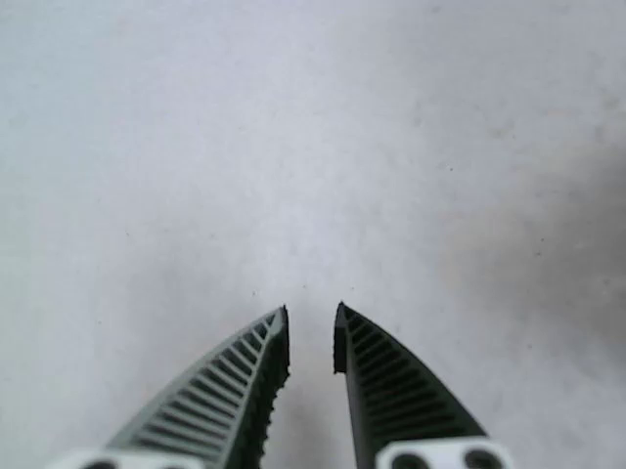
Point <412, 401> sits 9 cm from the camera.
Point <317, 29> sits 24 cm from the camera.
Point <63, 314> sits 23 cm from the camera.
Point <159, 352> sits 21 cm from the camera.
